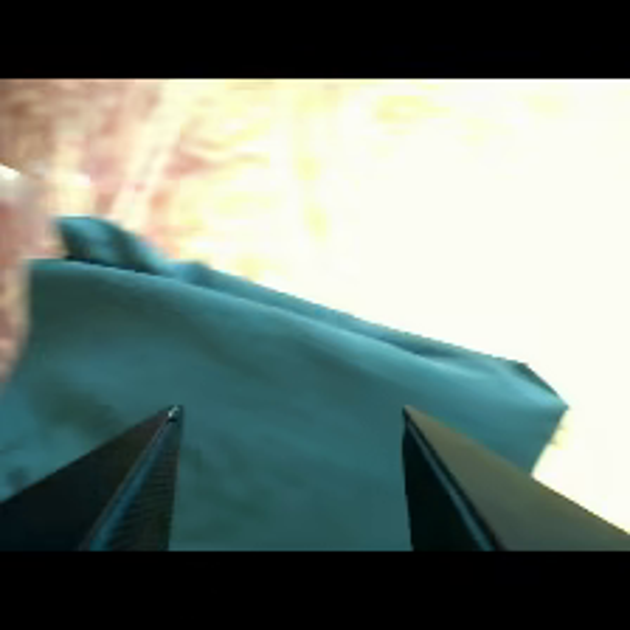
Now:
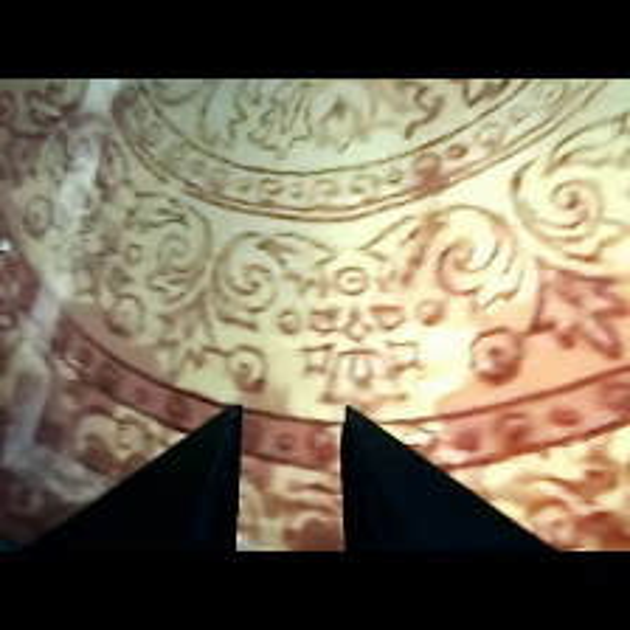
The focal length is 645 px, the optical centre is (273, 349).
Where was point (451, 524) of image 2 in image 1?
on the gripper
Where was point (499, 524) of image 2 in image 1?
on the gripper
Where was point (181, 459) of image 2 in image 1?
on the gripper
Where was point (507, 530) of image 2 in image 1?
on the gripper
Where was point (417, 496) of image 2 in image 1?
on the gripper
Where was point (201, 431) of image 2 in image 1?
on the gripper
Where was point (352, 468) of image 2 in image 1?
on the gripper
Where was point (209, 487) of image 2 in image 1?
on the gripper
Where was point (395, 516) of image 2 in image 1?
on the gripper
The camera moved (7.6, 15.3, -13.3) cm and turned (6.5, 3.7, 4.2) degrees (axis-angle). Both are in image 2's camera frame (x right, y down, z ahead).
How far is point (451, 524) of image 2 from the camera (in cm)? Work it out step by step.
In image 1: it moves with the camera, so can't triangulate
Depth ~ 10.4 cm
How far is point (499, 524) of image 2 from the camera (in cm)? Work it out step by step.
In image 1: it moves with the camera, so can't triangulate
Depth ~ 10.5 cm
